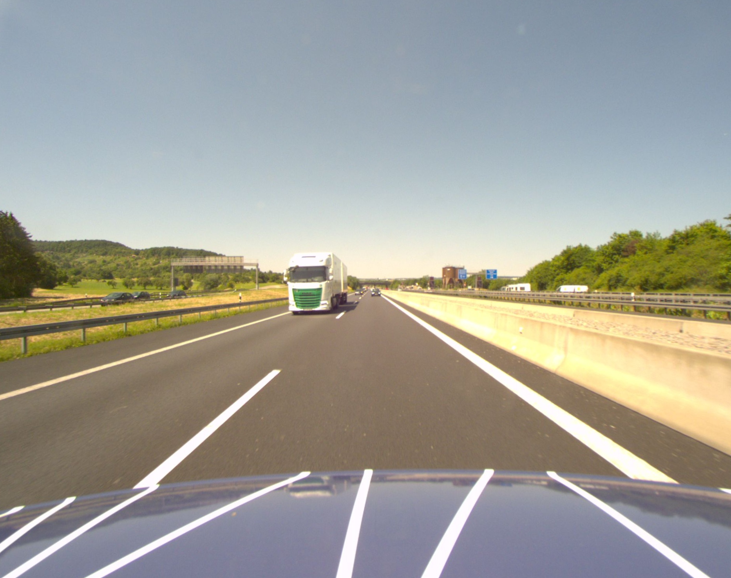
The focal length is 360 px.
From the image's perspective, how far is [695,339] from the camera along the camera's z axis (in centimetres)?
624

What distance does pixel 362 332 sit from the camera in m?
13.1

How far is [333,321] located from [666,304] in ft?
68.7

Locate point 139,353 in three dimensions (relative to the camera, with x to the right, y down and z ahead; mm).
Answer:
(-6312, 1809, 10002)

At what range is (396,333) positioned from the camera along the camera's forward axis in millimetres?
12637

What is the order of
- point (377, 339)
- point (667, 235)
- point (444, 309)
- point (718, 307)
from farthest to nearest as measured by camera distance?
point (667, 235) → point (718, 307) → point (444, 309) → point (377, 339)

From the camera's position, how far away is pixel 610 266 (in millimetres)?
69354

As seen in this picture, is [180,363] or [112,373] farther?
[180,363]

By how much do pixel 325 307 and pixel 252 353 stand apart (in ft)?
38.9

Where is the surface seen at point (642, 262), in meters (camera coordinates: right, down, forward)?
(46.81, -4.46, 59.92)

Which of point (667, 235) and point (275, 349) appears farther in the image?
point (667, 235)

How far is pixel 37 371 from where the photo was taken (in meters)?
8.09

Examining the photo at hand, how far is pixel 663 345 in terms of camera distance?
5899 millimetres

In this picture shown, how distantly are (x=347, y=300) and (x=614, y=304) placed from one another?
24141 mm

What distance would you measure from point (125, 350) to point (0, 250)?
287 feet

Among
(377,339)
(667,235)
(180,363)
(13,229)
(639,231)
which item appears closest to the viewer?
(180,363)

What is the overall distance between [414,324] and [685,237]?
63.3 m

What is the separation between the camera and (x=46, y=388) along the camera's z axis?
654 centimetres

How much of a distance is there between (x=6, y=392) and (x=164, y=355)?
344 cm

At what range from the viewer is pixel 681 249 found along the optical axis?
5311 cm

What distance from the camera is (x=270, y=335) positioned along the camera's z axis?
13241 mm

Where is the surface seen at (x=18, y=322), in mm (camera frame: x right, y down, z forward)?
(-14048, 1376, 14576)

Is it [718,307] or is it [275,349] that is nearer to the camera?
[275,349]
